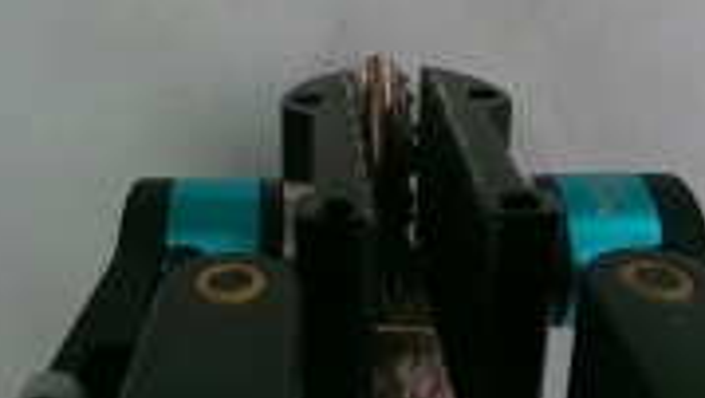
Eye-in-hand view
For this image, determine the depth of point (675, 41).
0.117 m
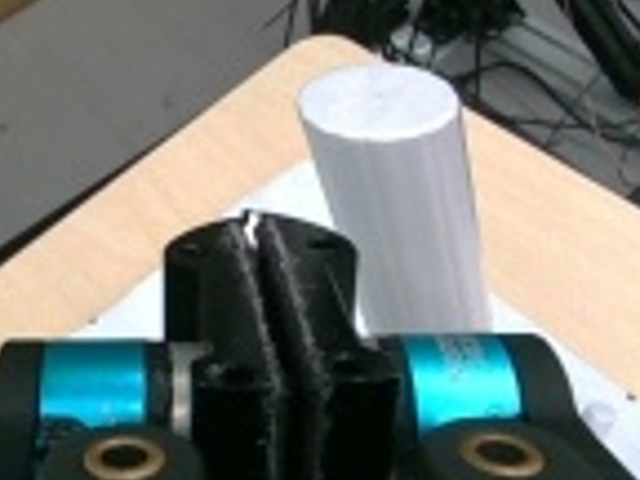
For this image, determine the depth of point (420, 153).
0.126 m
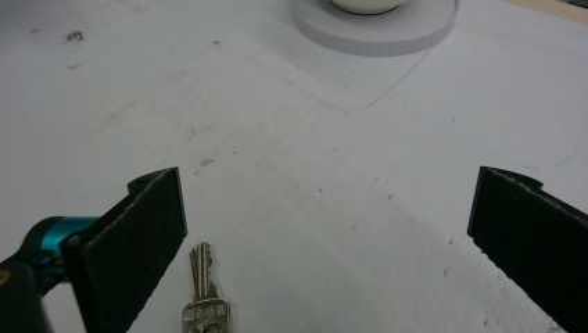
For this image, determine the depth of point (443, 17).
0.282 m
